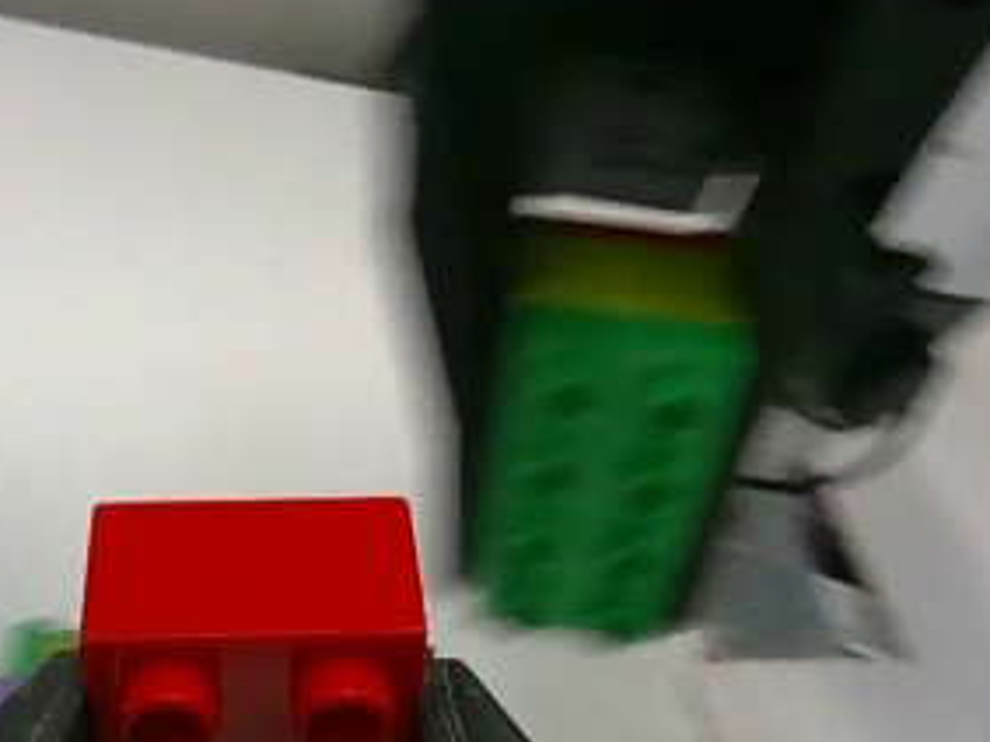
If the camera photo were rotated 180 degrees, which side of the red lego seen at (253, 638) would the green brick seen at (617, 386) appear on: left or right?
left
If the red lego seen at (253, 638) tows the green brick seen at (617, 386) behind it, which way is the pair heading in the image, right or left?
left
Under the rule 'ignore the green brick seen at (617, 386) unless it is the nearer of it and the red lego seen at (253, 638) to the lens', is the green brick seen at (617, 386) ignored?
yes
